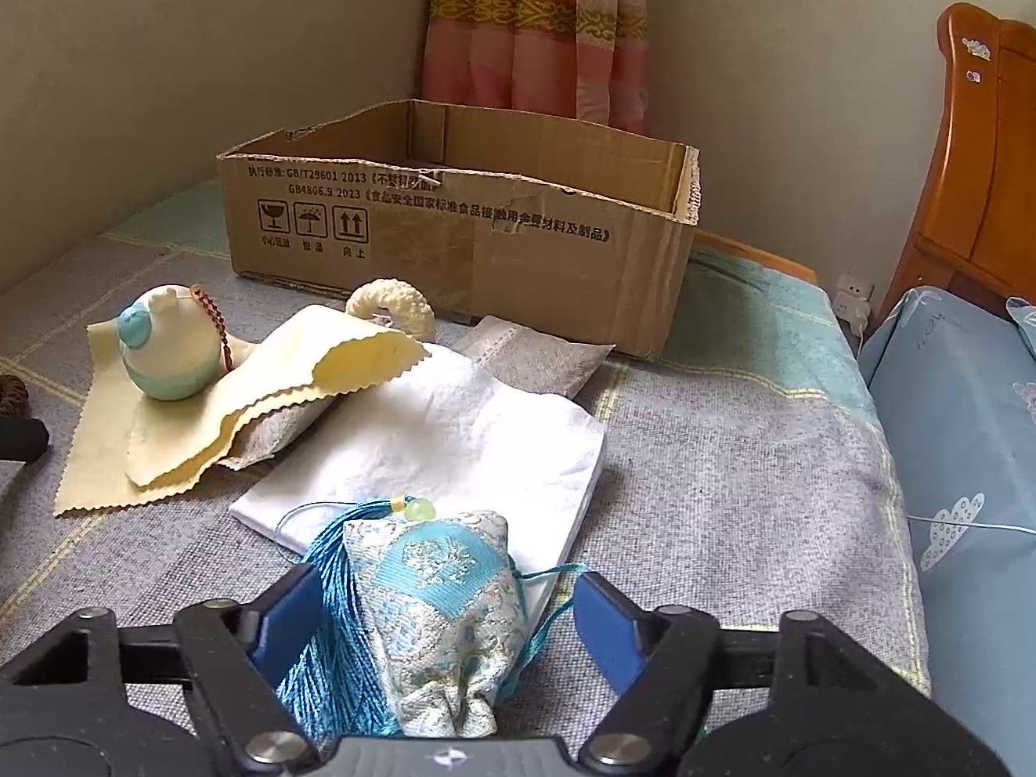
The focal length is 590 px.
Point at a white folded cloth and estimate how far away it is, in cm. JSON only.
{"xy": [454, 431], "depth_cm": 20.8}
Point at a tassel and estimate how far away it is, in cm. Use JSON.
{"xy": [341, 640], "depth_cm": 15.4}
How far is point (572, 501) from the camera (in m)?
0.194
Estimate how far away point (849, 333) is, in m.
1.053
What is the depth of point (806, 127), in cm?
87.9
